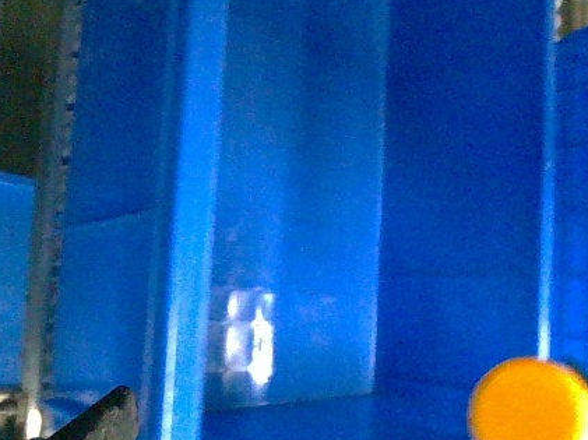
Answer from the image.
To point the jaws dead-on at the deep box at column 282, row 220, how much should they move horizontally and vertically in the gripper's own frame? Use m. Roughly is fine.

0.03m left; 0.12m down

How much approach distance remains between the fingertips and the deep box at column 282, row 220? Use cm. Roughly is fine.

35cm

